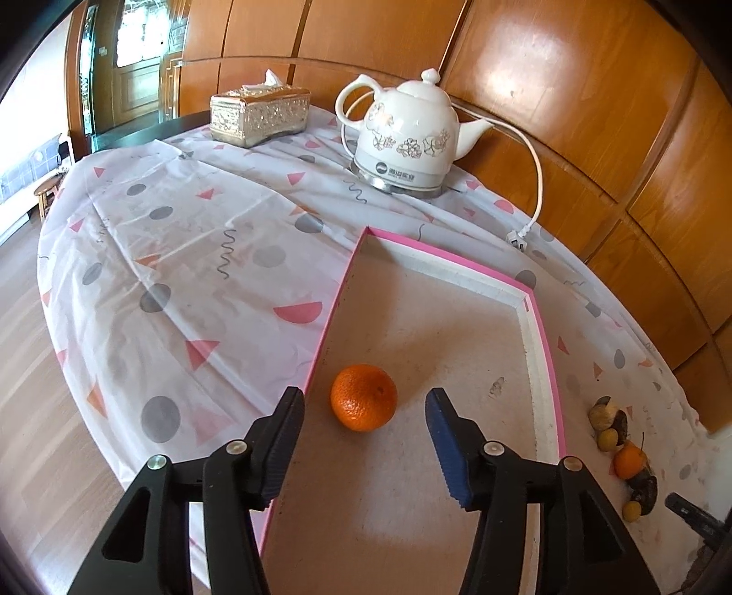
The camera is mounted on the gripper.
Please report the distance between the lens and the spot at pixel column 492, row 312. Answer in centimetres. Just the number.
26.2
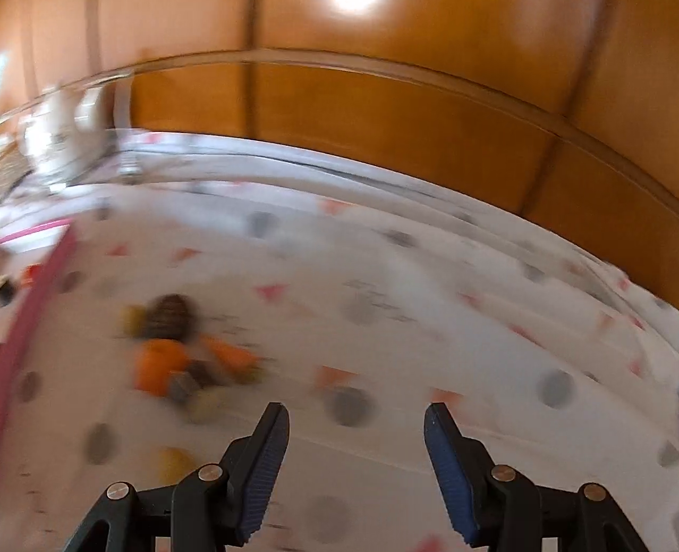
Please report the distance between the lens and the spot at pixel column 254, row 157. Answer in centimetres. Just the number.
40.8
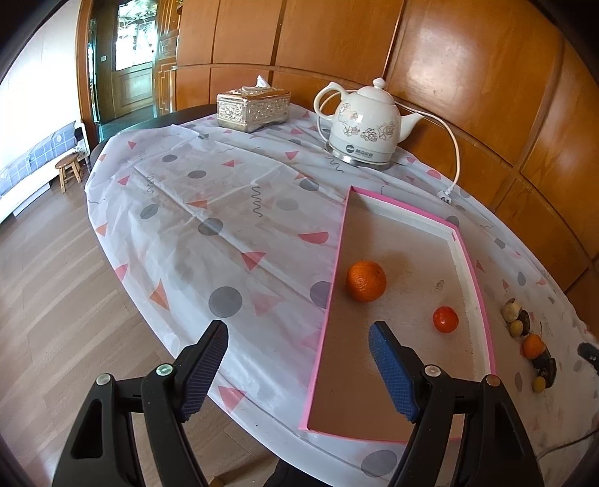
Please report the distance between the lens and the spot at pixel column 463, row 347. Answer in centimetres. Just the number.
19.5
